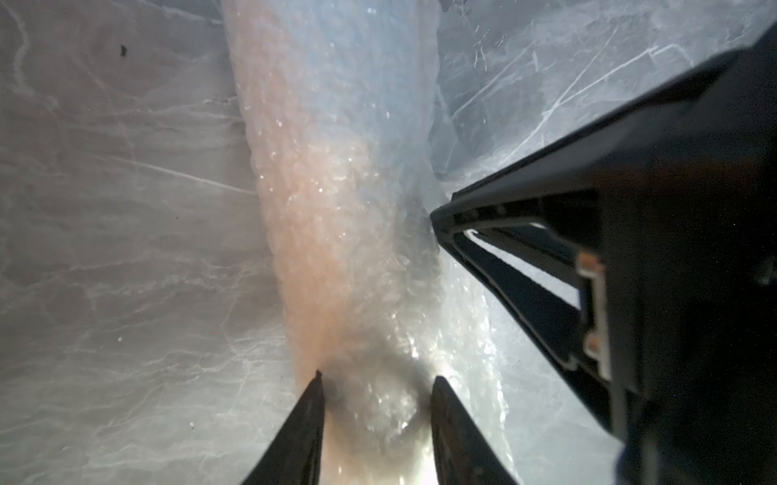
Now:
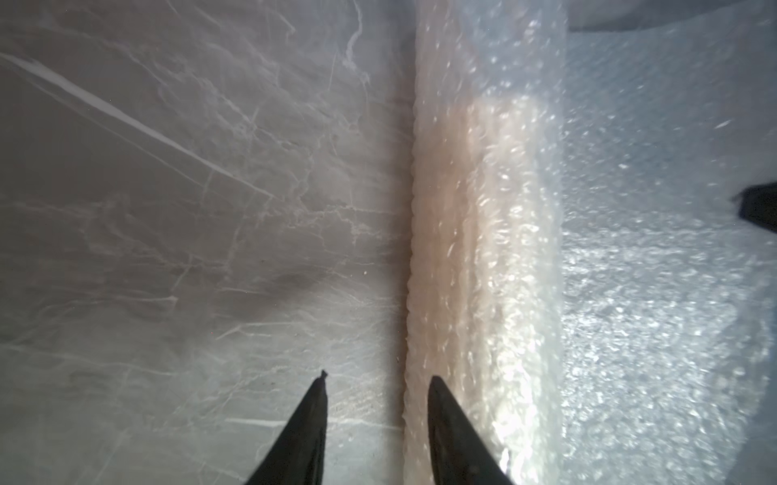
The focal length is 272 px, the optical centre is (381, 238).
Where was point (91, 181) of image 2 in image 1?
out of view
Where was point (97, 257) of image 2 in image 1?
out of view
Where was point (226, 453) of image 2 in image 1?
out of view
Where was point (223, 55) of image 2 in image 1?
out of view
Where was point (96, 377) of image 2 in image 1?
out of view
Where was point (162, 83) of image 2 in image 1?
out of view
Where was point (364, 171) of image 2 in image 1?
[81, 222]
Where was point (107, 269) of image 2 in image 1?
out of view
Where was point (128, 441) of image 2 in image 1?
out of view
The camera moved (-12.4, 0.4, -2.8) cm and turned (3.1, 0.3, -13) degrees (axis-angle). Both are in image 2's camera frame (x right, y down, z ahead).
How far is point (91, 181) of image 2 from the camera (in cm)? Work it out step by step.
In image 1: out of view, so can't triangulate
Depth by eye ≈ 13.0 cm
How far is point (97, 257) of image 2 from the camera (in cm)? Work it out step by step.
In image 1: out of view, so can't triangulate
Depth by eye ≈ 13.1 cm
